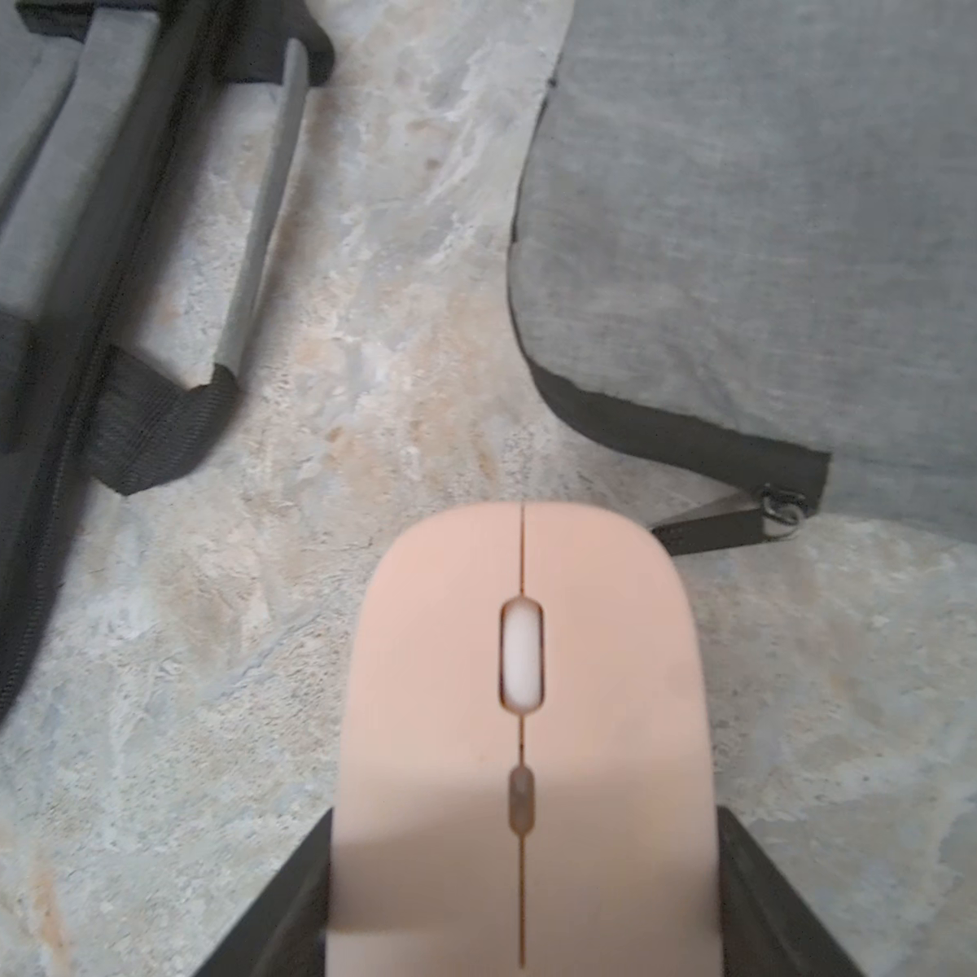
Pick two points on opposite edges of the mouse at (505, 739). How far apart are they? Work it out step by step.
Actual size: about 5.2 cm
Opposite edges: (340, 739), (709, 739)
Size in pixels = 709 - 340 = 369 px
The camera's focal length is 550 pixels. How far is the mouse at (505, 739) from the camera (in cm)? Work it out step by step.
Depth = focal length * actual size / size in pixels = 550 * 5.2 / 369 = 7.8 cm
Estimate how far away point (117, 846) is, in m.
0.149
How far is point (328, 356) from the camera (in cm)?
17.3
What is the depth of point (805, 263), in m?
0.114
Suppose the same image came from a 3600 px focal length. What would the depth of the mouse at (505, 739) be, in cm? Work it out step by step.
Depth = focal length * actual size / size in pixels = 3600 * 5.2 / 369 = 50.7 cm
